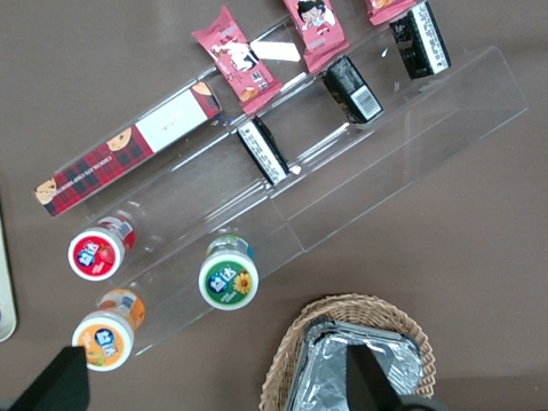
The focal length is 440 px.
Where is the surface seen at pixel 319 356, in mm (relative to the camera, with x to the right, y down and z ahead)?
(63, 210, 621)

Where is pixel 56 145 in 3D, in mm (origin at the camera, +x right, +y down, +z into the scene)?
(-303, -83, 595)

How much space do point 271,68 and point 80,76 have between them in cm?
26.1

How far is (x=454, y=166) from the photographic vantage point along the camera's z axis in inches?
25.41

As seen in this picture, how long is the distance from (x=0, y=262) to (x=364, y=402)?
2.131ft

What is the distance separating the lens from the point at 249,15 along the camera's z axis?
0.586 meters

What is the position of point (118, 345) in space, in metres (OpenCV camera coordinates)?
(-0.147, 0.132, 0.409)

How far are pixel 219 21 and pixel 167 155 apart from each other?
188 mm

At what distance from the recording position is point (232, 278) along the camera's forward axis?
0.406 metres

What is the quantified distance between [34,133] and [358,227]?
0.477m

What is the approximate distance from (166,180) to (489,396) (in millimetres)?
603

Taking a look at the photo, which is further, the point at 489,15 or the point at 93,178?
the point at 489,15

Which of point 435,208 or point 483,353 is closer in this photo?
point 435,208

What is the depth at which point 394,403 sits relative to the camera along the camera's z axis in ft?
0.350

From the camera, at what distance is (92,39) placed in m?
0.575

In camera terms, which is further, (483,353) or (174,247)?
(483,353)

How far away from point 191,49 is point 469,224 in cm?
47.1

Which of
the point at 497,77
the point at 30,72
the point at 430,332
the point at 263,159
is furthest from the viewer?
the point at 430,332

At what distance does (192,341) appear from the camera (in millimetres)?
660

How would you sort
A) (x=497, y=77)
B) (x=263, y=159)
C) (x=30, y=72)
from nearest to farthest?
(x=263, y=159)
(x=30, y=72)
(x=497, y=77)

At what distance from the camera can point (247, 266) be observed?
406mm

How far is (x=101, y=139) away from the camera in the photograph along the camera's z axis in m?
0.598

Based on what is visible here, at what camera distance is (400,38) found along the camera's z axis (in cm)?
49.8
